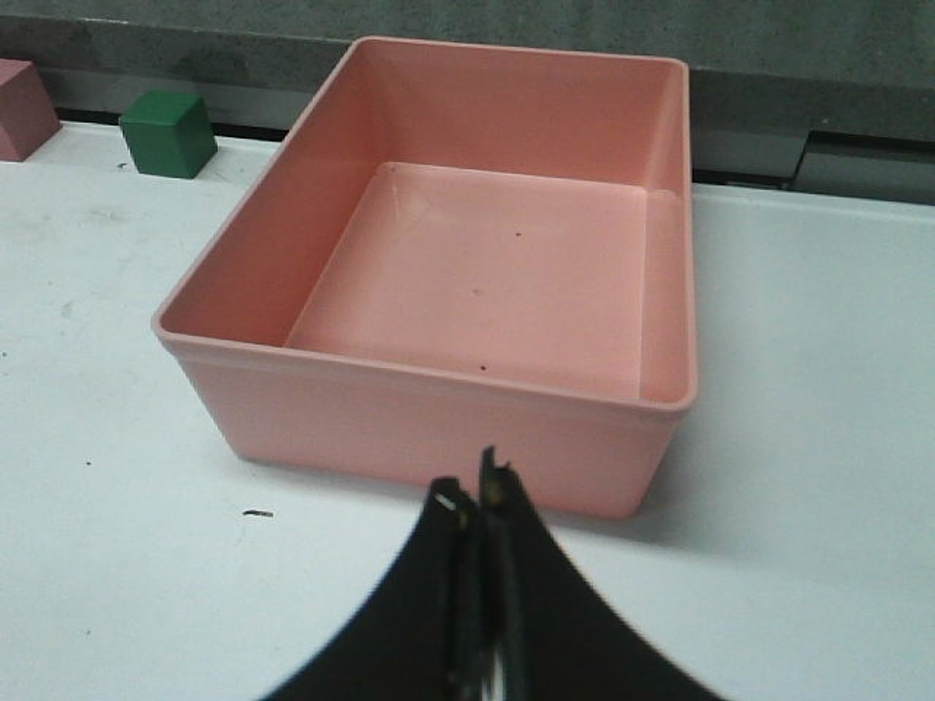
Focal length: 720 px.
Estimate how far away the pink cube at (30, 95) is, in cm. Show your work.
Real span ≈ 7.3 cm
Edges: (30, 63), (30, 154)
Span in the image = 154 - 63 = 91 px
Distance = focal length · real span / span in the image = 720 · 7.3 / 91 = 57.8 cm
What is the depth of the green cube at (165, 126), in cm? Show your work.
Real span ≈ 7.1 cm
Edges: (155, 91), (180, 177)
Span in the image = √((180 - 155)² + (177 - 91)²) = 90 px
Distance = focal length · real span / span in the image = 720 · 7.1 / 90 = 56.8 cm
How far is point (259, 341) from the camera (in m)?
0.420
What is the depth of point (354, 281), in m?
0.491
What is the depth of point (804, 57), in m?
0.520
